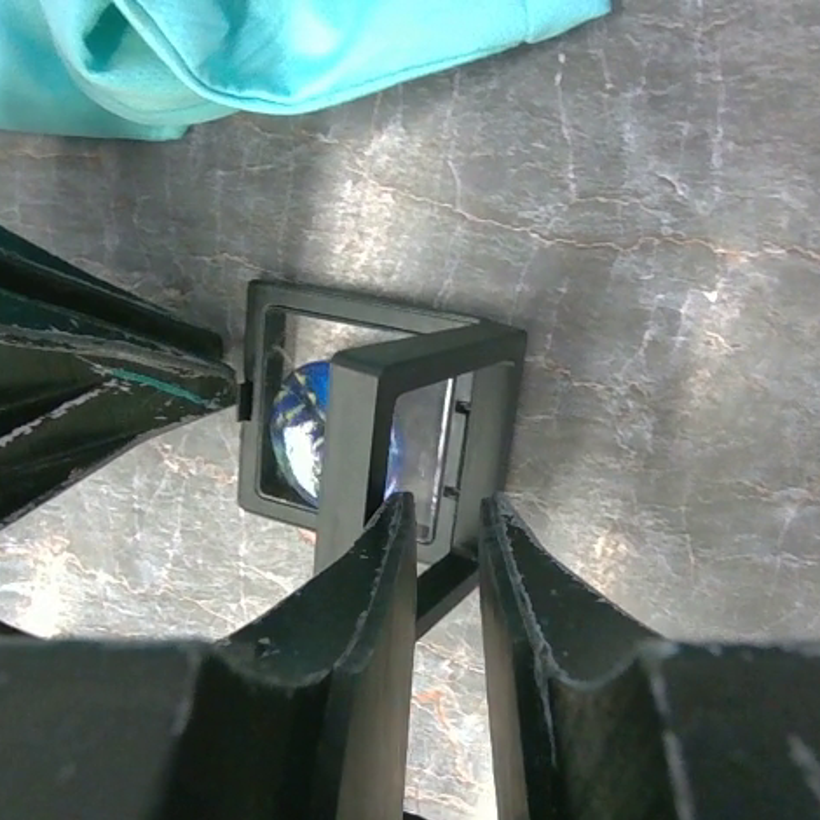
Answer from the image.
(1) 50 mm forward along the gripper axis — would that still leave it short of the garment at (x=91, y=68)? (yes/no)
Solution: Yes
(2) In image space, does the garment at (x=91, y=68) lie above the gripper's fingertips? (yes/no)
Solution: Yes
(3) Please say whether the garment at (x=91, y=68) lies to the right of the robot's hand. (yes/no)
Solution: No
